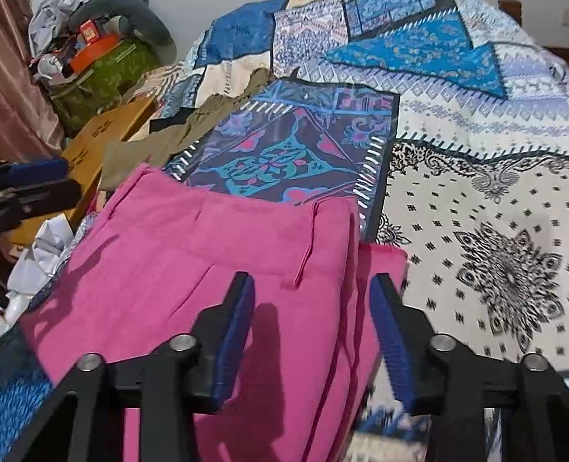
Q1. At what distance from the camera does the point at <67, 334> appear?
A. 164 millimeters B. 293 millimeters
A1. A. 164 millimeters

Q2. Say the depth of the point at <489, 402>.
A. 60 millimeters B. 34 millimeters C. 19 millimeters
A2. A. 60 millimeters

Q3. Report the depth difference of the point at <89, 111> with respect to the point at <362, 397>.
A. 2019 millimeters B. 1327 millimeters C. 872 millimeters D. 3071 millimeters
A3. B. 1327 millimeters

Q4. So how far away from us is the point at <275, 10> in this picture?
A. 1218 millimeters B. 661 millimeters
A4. B. 661 millimeters

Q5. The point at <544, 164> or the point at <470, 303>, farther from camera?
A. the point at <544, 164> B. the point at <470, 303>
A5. A. the point at <544, 164>

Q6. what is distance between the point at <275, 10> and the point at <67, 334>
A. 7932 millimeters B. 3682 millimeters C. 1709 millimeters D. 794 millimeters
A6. D. 794 millimeters

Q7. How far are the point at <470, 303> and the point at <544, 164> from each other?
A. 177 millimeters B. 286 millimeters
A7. A. 177 millimeters

